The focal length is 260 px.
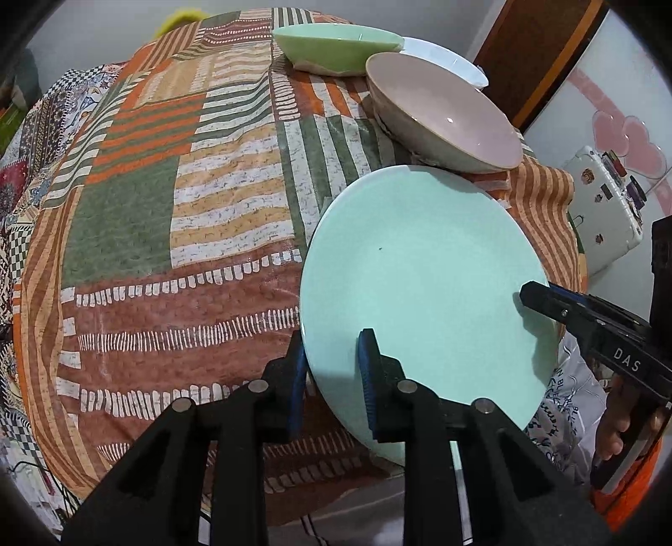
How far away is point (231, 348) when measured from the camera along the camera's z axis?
130 mm

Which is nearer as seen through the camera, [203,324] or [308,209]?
[203,324]

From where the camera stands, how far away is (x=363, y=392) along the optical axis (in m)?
0.112

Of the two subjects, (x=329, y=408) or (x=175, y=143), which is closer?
(x=329, y=408)

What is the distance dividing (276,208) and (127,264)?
11.2cm

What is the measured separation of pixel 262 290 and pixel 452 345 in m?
0.116

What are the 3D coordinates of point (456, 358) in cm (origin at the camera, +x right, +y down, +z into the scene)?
(7.1, 5.2, 13.5)

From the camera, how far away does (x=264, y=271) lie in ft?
0.474

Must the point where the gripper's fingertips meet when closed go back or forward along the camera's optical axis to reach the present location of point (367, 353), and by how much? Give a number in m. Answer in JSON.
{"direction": "back", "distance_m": 0.028}

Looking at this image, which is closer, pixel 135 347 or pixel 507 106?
pixel 135 347

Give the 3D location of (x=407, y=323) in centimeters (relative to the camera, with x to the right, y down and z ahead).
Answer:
(3.8, 2.8, 13.6)

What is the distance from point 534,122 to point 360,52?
4.281 feet

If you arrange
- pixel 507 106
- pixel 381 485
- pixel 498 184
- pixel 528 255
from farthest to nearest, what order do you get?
pixel 507 106 > pixel 498 184 > pixel 528 255 > pixel 381 485

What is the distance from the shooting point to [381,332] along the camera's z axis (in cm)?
12.9

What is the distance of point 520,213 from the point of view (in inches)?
8.76

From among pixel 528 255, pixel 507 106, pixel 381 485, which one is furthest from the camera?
pixel 507 106

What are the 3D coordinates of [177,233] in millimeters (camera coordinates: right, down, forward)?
(-106, -25, 146)

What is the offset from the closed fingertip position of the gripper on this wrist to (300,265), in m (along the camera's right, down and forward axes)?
(-0.020, -0.038, 0.015)

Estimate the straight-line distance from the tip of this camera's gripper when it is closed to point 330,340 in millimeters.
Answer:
14

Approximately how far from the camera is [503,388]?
12.7cm

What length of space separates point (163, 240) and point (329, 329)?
12.4cm

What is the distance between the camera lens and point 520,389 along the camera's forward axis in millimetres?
126

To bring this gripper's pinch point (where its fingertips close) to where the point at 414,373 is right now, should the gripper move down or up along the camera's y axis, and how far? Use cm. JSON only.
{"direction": "down", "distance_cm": 1.9}

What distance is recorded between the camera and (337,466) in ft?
0.366

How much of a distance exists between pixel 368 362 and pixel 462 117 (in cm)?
25.1

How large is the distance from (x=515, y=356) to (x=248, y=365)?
0.171 m

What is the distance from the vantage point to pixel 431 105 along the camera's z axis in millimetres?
213
